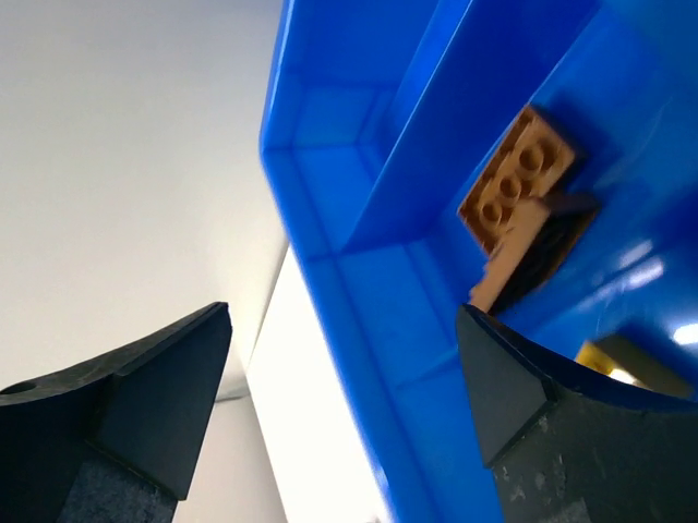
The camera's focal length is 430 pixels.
- camera range to the small brown plastic brick @ column 518, row 180 (centimetres): 18.2
- 3D distance between point column 574, row 197 and the small brown plastic brick @ column 518, row 180 (centimetres): 2.9
- point column 297, row 101/point column 574, row 197 closer to camera: point column 574, row 197
